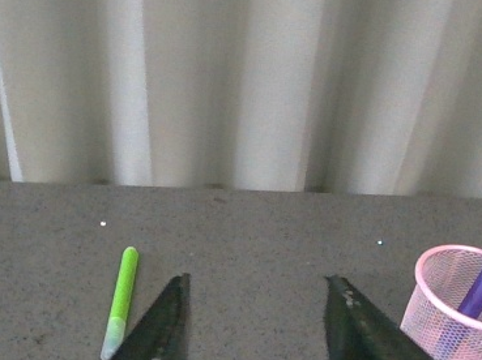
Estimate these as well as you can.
the cup at <474, 348> relative to gripper: 178 mm right, then 208 mm down, then 176 mm forward.
